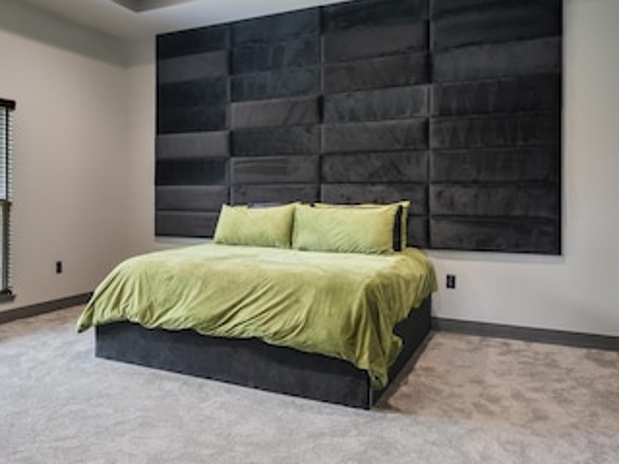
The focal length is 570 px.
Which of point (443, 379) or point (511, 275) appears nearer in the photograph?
point (443, 379)

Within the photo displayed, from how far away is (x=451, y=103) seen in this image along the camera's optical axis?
457cm

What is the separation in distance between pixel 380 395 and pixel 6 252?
10.3ft

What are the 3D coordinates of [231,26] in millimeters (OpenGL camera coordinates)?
(-745, 1931, -5159)

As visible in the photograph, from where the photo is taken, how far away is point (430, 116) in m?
4.63

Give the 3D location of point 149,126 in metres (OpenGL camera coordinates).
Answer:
(-1.66, 1.09, -5.62)

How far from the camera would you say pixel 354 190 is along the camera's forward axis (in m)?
4.86

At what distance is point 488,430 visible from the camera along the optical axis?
2.78 meters

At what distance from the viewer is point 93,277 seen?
5.33 meters

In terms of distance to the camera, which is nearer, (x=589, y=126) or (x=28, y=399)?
(x=28, y=399)

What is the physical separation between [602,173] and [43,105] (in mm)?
4363

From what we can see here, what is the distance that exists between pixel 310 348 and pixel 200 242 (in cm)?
273

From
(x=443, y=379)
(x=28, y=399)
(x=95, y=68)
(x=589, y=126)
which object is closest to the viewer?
(x=28, y=399)

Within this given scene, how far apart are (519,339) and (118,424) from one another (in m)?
3.07

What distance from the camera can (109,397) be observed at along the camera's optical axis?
2.89m

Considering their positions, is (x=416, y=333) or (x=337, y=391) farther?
(x=416, y=333)

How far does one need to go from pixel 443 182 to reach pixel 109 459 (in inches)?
129

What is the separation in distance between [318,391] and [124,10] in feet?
11.7

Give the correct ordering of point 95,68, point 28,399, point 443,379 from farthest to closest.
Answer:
point 95,68 > point 443,379 > point 28,399

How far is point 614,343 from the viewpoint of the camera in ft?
14.2

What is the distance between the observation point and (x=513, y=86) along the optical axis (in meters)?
4.43

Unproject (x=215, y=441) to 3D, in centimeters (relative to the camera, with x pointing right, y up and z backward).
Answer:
(-42, -89, -246)

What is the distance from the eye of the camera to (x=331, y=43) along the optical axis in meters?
4.85
